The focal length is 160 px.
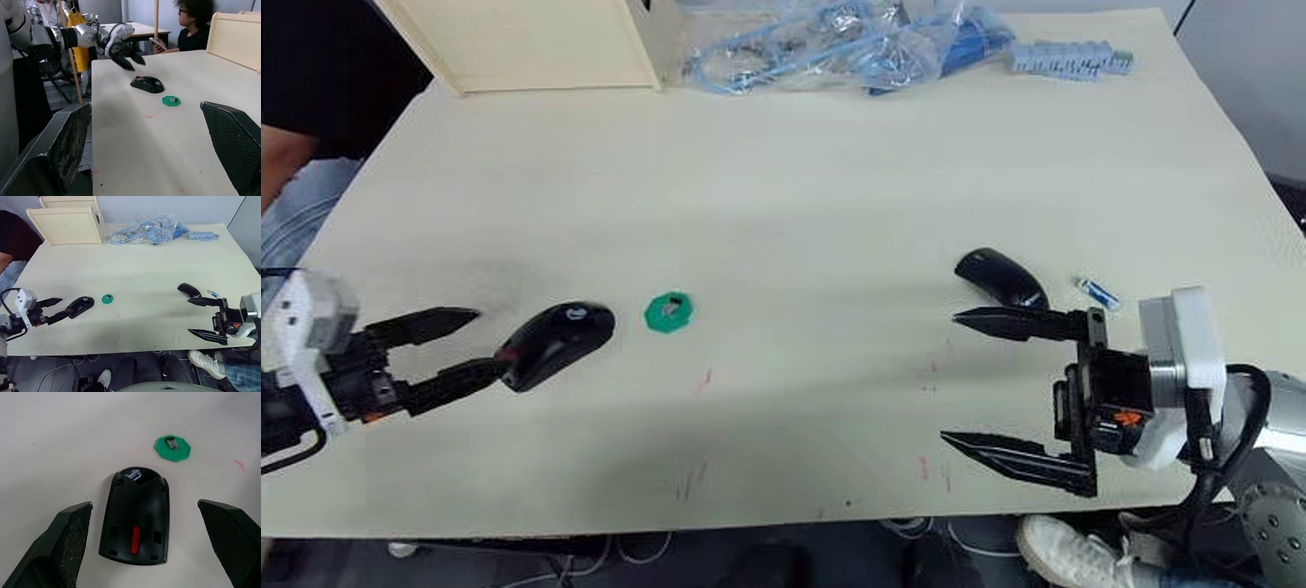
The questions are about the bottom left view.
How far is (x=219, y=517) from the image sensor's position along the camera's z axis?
80 mm

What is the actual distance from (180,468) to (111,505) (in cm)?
10.6

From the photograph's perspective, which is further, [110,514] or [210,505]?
[110,514]

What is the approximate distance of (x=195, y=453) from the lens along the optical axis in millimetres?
219

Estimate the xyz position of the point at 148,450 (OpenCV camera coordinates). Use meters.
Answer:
(0.024, -0.053, 0.215)

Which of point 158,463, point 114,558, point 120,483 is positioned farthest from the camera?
point 158,463

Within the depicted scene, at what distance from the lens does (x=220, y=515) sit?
0.08 m

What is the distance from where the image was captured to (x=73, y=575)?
7.0 centimetres

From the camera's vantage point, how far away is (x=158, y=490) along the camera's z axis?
0.15 m

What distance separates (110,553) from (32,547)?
7.5cm

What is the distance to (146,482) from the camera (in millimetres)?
160

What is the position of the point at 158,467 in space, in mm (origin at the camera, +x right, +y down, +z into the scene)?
(34, -28, 200)

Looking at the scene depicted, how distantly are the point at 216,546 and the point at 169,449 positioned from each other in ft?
0.51

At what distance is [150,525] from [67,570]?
3.27 inches

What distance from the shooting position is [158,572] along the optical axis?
137mm

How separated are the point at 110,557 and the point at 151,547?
3.4 centimetres

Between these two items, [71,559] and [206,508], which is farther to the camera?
[206,508]

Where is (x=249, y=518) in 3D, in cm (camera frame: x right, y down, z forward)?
(5.1, 1.2, 6.8)

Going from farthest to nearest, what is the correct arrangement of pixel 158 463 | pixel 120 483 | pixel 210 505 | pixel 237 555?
1. pixel 158 463
2. pixel 120 483
3. pixel 210 505
4. pixel 237 555

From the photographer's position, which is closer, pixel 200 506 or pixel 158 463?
pixel 200 506

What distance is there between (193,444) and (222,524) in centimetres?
17.8

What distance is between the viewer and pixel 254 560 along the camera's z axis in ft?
0.19

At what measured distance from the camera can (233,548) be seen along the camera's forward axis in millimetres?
70
